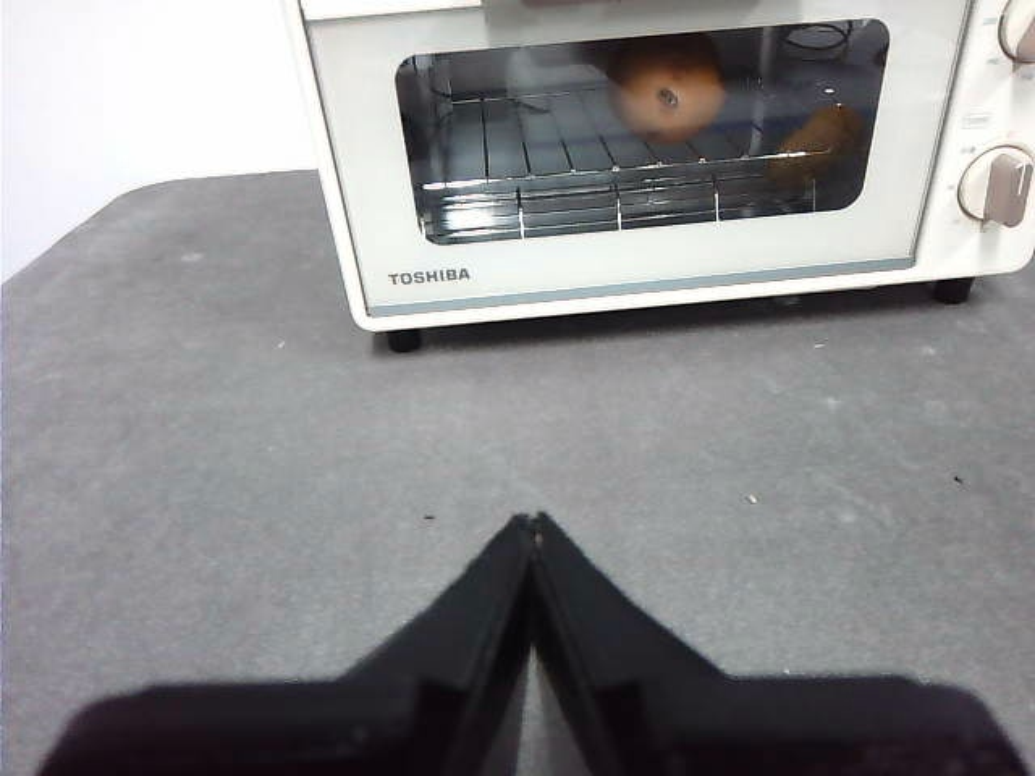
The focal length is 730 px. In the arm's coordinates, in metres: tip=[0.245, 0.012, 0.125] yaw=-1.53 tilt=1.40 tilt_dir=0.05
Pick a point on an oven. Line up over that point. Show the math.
Oven: pixel (647, 269)
Where the gripper would land: below the image
Offset right in the image ~ 0.056 m
Offset up in the image ~ 0.271 m
Image right, in the arm's axes = (cos(yaw), sin(yaw)) = (cos(-1.53), sin(-1.53)) = (0.041, -0.999)
Image up, in the arm's axes = (-sin(yaw), cos(yaw)) = (0.999, 0.041)
Move = offset right * image right + offset up * image up = 0.056 * (0.041, -0.999) + 0.271 * (0.999, 0.041) = (0.273, -0.045) m
Goal = tip + move = (0.245, 0.012) + (0.273, -0.045) = (0.518, -0.033) m
Length of the move = sqrt(0.273**2 + (-0.045)**2) = 0.277 m
Already lined up (within 0.02 m)? 0.277 >= 0.02, so no
